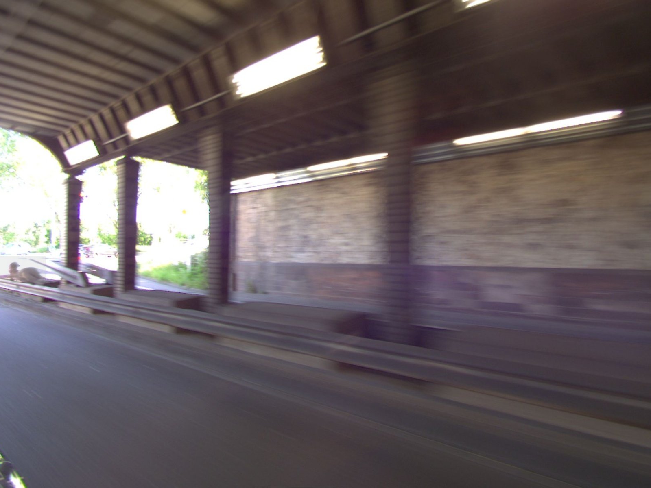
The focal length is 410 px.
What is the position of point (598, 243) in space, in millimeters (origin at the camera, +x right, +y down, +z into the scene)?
(5645, -4, 8734)

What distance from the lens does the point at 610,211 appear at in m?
8.64

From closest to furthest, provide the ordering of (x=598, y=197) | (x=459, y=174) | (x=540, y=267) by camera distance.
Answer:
(x=598, y=197)
(x=540, y=267)
(x=459, y=174)

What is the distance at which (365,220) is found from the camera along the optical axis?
12252 millimetres

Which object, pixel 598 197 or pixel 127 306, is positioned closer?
pixel 127 306

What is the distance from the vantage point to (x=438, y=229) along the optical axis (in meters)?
10.9

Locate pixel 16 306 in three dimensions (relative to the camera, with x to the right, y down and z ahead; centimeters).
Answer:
(-900, 176, 1137)

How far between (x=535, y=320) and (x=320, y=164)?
770cm

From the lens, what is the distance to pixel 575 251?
8.97 meters

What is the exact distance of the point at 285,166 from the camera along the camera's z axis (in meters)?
13.1

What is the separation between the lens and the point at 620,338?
791cm

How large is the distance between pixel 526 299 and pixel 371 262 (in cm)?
424

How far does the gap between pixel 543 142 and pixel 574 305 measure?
11.4 ft

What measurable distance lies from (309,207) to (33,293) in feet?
28.1

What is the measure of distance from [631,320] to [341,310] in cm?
674

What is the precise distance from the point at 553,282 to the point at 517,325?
116cm

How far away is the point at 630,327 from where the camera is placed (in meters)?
8.26

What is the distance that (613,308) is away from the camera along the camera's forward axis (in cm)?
843

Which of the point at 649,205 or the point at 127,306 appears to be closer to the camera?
the point at 127,306

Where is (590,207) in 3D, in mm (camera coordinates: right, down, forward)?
(5550, -743, 8828)

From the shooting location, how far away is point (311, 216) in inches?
536

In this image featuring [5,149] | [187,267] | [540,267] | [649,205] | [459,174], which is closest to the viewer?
[649,205]

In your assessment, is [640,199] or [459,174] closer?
[640,199]
